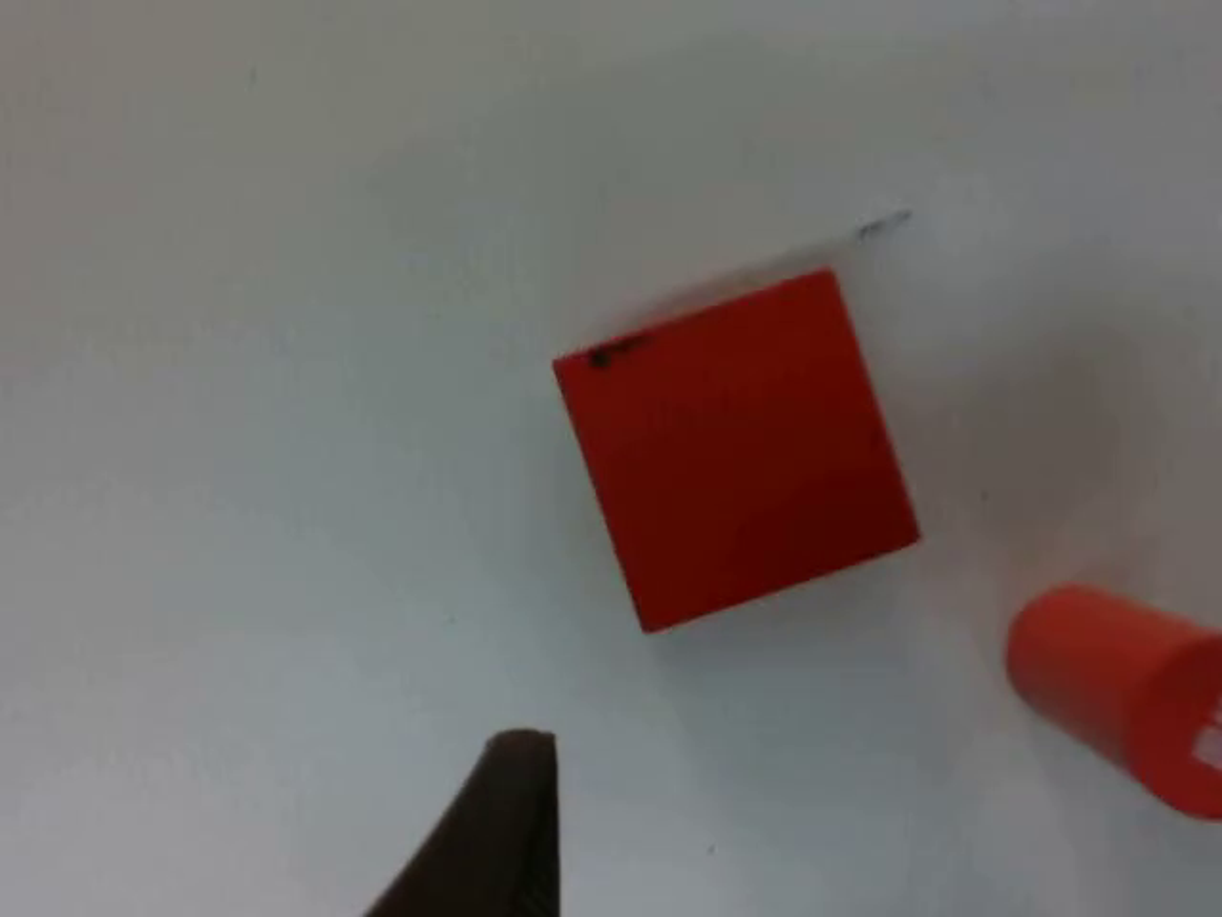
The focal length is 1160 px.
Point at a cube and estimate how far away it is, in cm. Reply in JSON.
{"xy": [736, 449], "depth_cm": 19.3}
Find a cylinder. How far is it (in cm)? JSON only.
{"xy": [1125, 694], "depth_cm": 18.7}
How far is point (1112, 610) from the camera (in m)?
0.215
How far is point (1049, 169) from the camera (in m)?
0.242
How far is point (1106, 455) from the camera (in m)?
0.244
